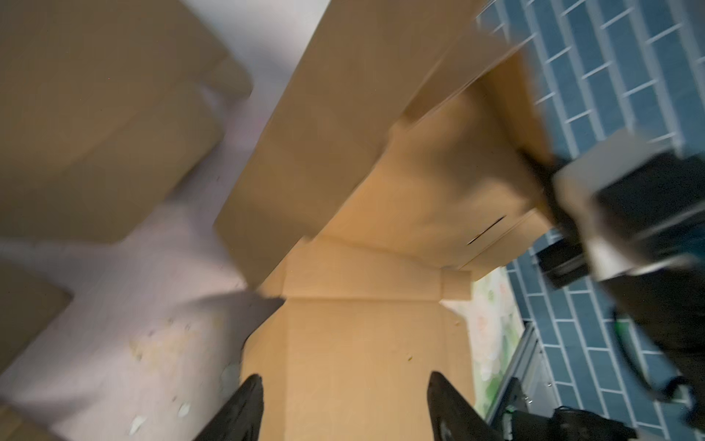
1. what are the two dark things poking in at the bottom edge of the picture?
the gripper's fingertips
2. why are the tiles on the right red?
they're not red, they're blue
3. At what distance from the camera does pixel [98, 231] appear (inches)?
around 6 inches
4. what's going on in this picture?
a wrist camera with two dark gripper fingertips looks down at partly folded brown cardboard on a pale, stained surface, with blue brick-patterned tiling off to the right.
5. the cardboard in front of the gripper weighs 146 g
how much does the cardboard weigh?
146 g
